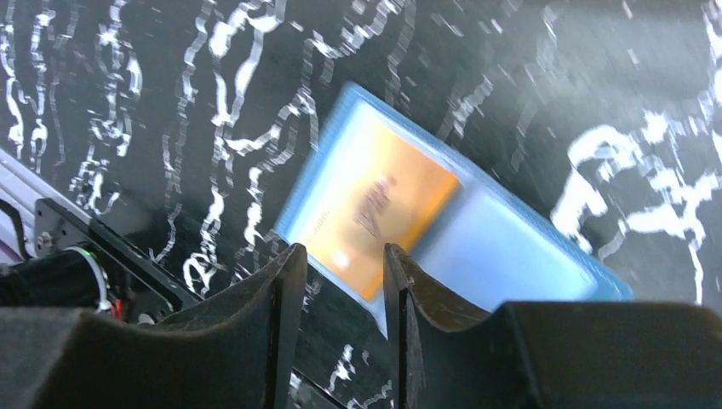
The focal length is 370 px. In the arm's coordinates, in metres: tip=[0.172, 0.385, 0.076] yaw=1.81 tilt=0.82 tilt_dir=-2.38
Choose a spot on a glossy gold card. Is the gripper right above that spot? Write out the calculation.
Glossy gold card: at (389, 187)
Where the gripper would land: (388, 227)
Offset right in the image ≈ 0.001 m
Offset up in the image ≈ 0.020 m
Image right, in the arm's axes = (cos(yaw), sin(yaw)) = (cos(1.81), sin(1.81)) = (-0.237, 0.972)
Image up, in the arm's axes = (-sin(yaw), cos(yaw)) = (-0.972, -0.237)
Move = offset right × image right + offset up × image up = 0.001 × (-0.237, 0.972) + 0.020 × (-0.972, -0.237) = (-0.020, -0.004) m
Target = tip + move = (0.172, 0.385) + (-0.020, -0.004) = (0.152, 0.381) m
Distance to move = √((-0.020)² + (-0.004)²) = 0.02040 m
Lined up (within 0.02 m)? 0.02040 ≥ 0.02, so no
